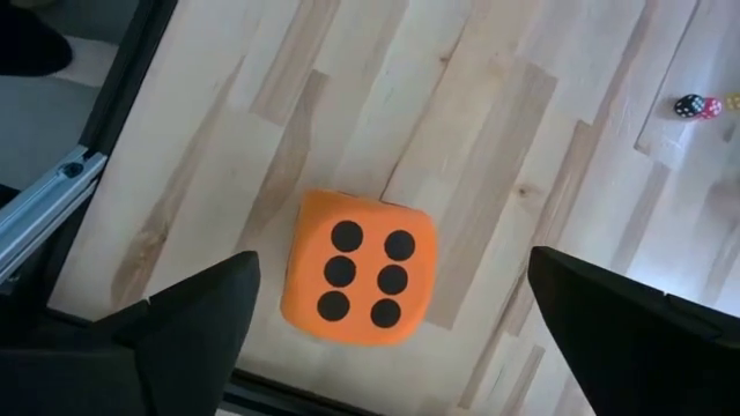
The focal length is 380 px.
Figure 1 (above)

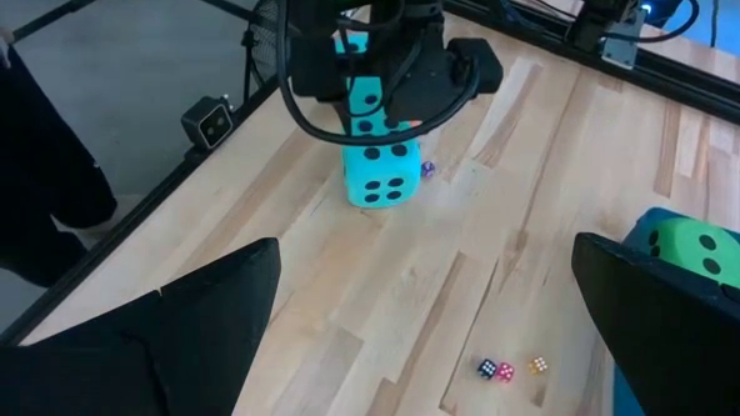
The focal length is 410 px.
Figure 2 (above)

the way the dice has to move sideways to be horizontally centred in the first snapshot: left.
